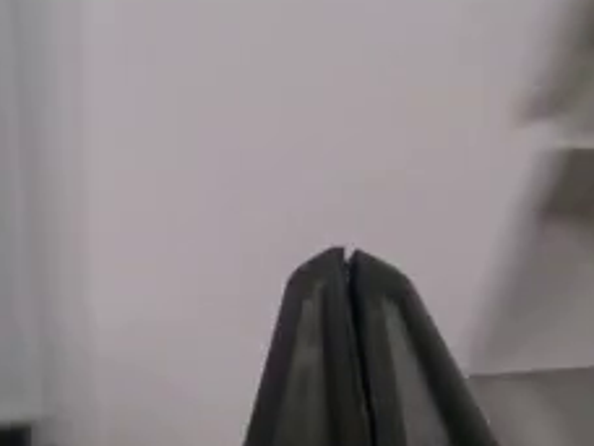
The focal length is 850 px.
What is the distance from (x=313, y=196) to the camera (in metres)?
0.473

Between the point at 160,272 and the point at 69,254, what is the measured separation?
5.1 centimetres

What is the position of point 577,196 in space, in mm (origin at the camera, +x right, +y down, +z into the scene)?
(281, -25, 865)

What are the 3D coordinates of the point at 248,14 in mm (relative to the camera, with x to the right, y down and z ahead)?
(-22, -96, 407)

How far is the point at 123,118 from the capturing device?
42.2cm

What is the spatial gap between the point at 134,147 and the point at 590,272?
574 millimetres

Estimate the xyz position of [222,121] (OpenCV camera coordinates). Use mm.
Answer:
(-37, -50, 436)

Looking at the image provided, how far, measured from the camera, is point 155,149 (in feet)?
1.427

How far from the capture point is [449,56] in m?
0.452

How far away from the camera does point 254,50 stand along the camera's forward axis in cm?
42.0

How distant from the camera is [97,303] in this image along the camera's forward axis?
471 mm

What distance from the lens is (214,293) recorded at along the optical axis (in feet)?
1.597

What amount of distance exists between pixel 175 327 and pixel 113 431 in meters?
0.088

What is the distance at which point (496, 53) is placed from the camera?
453 millimetres

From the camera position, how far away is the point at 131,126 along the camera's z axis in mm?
426

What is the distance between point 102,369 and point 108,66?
0.184 metres

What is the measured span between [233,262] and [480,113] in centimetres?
15.8

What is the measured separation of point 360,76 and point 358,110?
19 mm
